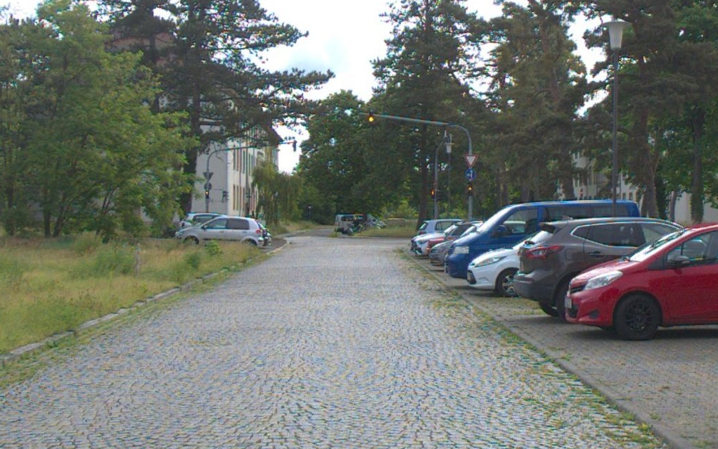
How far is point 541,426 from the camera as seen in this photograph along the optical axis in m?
8.59

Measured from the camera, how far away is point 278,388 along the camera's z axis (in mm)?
10422

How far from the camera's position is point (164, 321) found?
17.6 meters

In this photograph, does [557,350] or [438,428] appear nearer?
[438,428]

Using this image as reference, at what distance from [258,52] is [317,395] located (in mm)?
62350

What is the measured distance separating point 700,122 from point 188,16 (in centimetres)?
3247

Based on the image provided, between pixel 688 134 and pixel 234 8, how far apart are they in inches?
1070

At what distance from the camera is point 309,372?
11.3 meters

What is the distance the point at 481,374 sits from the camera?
446 inches

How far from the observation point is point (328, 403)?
9.27 metres

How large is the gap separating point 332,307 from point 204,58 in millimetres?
55423

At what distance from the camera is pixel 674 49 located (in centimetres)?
4996

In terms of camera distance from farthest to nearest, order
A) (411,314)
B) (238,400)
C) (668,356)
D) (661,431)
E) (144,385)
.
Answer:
(411,314) → (668,356) → (144,385) → (238,400) → (661,431)

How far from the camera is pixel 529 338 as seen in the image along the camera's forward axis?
15.2 m

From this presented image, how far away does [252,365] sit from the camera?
1190 centimetres

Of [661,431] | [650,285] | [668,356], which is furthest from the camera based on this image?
[650,285]

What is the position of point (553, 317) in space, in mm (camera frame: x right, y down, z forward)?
(3207, 1465, 18627)

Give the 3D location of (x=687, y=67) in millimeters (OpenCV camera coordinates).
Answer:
(14680, -6664, 49860)

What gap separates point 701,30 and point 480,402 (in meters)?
52.7

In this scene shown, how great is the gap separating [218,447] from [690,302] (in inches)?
354

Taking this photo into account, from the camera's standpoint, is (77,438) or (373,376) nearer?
(77,438)

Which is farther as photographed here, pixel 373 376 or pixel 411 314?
pixel 411 314

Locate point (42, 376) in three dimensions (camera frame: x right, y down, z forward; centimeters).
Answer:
(-318, 145, 1171)
